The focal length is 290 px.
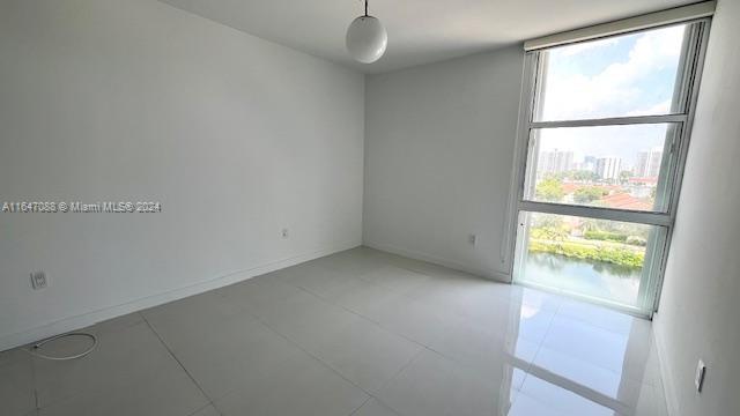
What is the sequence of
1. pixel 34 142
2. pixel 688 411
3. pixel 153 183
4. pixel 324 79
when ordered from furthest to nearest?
pixel 324 79 → pixel 153 183 → pixel 34 142 → pixel 688 411

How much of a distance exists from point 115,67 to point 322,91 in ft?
6.51

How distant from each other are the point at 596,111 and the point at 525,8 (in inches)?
45.2

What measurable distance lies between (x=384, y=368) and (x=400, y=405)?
11.7 inches

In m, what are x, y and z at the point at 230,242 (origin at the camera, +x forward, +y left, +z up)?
(3.01, 1.42, -0.35)

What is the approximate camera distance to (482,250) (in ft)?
11.1

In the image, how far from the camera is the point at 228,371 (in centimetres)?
180

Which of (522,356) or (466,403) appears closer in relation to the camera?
(466,403)

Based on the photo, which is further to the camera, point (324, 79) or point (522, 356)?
point (324, 79)

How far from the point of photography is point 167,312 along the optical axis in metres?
2.44

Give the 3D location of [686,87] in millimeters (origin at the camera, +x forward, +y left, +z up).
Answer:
(2242, -2405, 919)

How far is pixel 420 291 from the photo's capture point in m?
2.99

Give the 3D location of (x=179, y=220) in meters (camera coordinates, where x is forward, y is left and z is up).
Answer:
(2.63, 1.70, -0.11)

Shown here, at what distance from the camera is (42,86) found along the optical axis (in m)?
1.92

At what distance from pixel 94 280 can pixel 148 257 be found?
1.18 feet

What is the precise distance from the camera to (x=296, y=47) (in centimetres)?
323

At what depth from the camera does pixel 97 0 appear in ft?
6.78

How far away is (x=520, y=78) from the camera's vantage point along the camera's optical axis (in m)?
2.94

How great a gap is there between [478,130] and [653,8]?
1.54m

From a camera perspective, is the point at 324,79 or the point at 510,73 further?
the point at 324,79

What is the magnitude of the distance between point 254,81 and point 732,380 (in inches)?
143

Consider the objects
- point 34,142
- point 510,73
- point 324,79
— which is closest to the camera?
point 34,142

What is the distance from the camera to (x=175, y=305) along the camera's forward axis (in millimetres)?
2562
